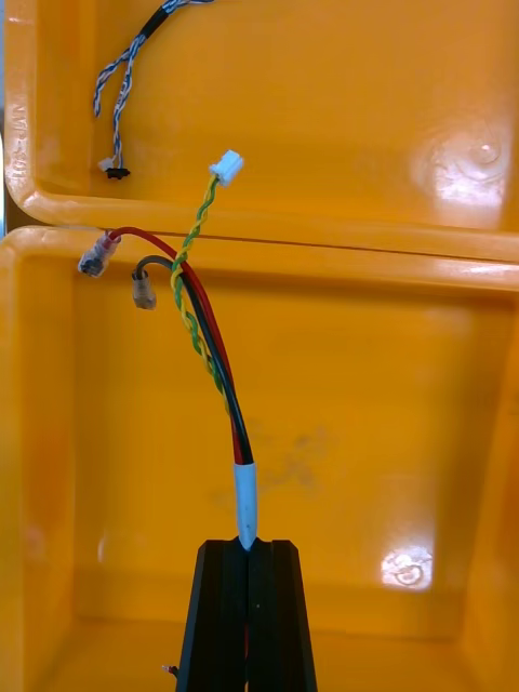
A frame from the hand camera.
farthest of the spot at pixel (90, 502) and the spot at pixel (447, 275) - The spot at pixel (90, 502).
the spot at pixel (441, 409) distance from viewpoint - 30.2 centimetres.
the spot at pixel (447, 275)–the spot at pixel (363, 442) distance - 13.6 centimetres.
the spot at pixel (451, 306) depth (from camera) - 29.1 centimetres.
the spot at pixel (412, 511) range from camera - 31.4 centimetres.
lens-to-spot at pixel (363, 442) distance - 30.5 centimetres.
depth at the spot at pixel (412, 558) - 32.1 centimetres.
